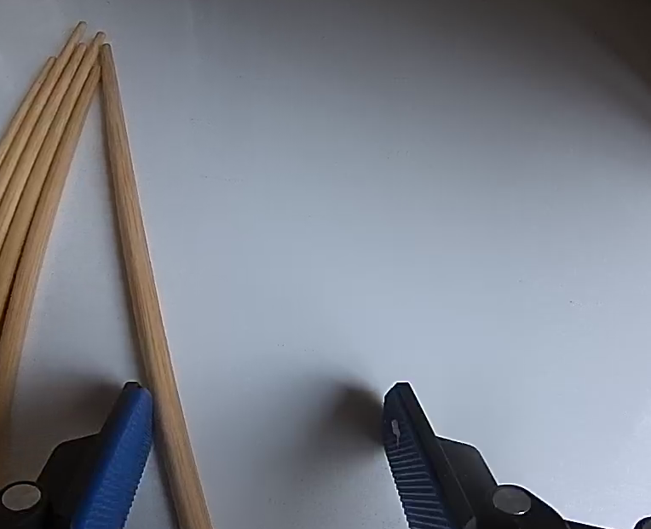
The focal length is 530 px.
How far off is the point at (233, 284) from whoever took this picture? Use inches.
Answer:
5.6 in
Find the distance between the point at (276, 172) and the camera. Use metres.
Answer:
0.164 m
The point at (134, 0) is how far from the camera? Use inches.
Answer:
8.6 in
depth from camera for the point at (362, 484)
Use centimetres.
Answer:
11.7 cm
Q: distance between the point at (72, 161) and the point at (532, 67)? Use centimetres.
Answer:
19.3 cm
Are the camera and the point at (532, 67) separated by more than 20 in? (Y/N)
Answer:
N
